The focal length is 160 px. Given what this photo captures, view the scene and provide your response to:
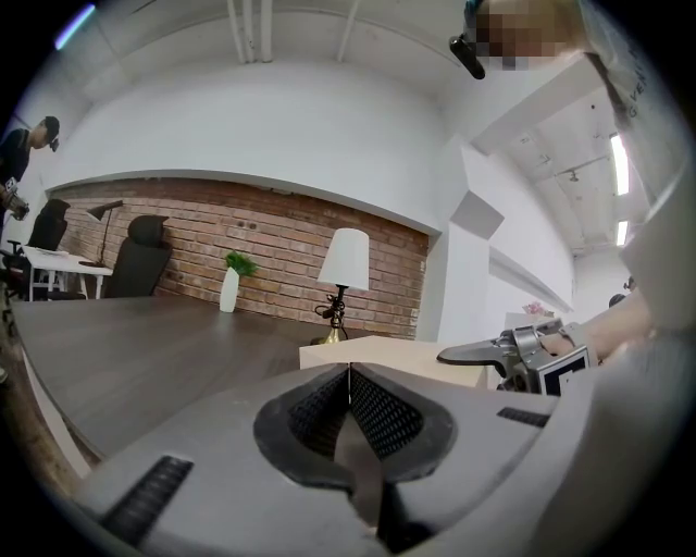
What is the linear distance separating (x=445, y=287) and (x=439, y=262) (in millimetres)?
168

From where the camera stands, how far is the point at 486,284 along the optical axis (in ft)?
3.081

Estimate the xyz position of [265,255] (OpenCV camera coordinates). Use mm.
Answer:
(-452, -126, 818)

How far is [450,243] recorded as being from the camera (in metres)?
0.879

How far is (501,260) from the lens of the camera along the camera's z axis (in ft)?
3.894

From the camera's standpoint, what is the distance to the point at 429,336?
2.897 ft

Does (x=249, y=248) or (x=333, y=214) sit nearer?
(x=249, y=248)

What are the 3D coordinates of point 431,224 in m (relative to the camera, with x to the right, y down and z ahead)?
(0.500, -0.334, 0.927)

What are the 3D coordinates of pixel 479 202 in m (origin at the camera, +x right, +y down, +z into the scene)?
(0.779, -0.459, 0.790)

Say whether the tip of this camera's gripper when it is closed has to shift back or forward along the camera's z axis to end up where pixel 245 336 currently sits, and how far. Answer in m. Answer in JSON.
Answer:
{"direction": "forward", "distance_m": 0.350}

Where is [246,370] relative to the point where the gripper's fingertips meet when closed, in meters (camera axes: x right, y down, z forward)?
(-0.228, 0.141, 0.177)

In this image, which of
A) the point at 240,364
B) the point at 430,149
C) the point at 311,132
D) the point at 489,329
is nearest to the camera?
the point at 240,364

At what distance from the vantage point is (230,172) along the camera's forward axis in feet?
2.186

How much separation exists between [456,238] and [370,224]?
0.541m

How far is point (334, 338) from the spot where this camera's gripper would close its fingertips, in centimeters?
41.2

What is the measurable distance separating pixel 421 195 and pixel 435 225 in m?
0.215

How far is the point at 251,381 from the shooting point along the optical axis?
10.13 inches

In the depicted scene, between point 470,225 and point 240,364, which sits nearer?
point 240,364

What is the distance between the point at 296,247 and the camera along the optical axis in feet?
2.821

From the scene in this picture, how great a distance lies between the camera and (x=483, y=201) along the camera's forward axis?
781mm

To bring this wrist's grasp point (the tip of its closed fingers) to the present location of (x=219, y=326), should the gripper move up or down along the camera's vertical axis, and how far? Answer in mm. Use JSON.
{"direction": "down", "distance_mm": 113}

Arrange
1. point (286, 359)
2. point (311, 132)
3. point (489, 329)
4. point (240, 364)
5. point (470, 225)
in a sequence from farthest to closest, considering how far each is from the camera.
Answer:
point (489, 329) → point (470, 225) → point (311, 132) → point (286, 359) → point (240, 364)

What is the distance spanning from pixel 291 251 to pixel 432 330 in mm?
908

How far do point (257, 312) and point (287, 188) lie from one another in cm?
68.9

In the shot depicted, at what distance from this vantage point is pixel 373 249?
38.11 inches

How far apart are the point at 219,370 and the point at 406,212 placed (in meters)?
1.034

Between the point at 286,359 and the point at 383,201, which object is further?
the point at 383,201
